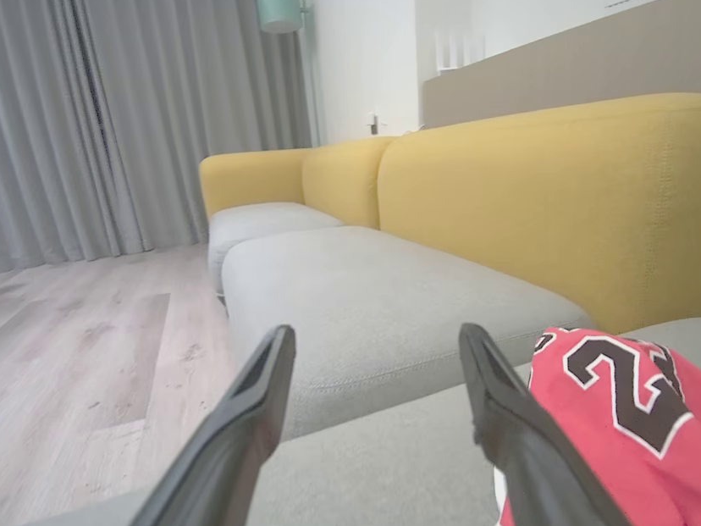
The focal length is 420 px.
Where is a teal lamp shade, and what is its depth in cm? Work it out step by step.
Location: (281, 9)
Endpoints: (257, 12), (302, 8)
Size in the image = √((302 − 257)² + (12 − 8)²) = 45 px
Physical size ≈ 28.9 cm
Depth = focal length × physical size / size in the image = 420 × 28.9 / 45 = 269.7 cm
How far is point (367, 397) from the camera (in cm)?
53.6
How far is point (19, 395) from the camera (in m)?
1.204
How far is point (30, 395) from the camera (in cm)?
119.9
